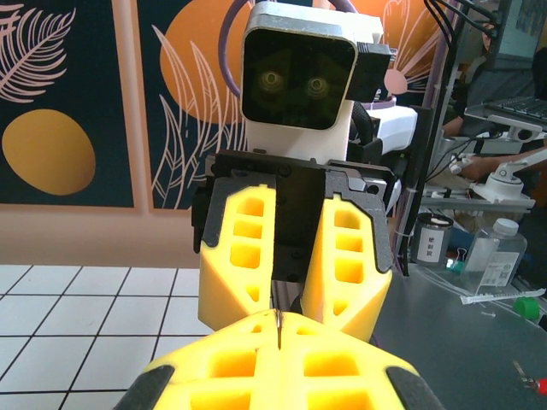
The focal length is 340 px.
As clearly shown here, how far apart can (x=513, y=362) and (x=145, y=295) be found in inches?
26.13

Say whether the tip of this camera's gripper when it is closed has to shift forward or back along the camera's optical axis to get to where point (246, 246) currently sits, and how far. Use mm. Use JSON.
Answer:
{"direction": "forward", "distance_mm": 28}

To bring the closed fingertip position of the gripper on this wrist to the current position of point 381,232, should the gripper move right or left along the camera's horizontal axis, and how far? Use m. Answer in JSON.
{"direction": "right", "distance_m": 0.042}

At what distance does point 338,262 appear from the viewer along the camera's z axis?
12.2 cm

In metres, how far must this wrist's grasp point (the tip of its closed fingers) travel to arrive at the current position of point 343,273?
0.040

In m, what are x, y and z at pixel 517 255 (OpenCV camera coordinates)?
(0.510, 0.102, 0.695)

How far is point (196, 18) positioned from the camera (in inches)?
23.69

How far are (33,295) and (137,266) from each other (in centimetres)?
21.4

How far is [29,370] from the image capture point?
1.599 ft

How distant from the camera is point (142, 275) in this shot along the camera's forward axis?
0.706 meters

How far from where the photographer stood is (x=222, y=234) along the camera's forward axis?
12.3cm

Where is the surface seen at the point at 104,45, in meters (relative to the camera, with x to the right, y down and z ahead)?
(-0.304, -0.294, 0.610)

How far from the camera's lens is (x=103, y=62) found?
62.2 centimetres

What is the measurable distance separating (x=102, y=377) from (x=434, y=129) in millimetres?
720

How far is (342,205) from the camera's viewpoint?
142mm

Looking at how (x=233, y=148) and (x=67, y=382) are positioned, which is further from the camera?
(x=233, y=148)

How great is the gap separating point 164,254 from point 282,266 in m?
0.671

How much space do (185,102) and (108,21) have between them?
7.29 inches

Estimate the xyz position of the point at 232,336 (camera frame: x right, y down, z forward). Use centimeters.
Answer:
(-0.9, 2.9, 7.6)

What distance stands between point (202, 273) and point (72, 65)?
67.2 cm

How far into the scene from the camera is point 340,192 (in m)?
0.147

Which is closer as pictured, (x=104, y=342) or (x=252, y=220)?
(x=252, y=220)

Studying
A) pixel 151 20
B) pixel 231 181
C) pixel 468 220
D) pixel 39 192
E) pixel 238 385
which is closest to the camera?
pixel 238 385

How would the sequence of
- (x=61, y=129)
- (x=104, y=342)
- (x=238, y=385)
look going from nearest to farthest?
(x=238, y=385) → (x=104, y=342) → (x=61, y=129)

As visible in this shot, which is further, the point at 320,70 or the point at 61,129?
the point at 61,129

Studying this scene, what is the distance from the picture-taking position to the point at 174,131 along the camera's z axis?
0.684 m

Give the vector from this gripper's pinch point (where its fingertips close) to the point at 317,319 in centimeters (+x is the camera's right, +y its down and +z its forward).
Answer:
(1.4, 0.3, 1.8)
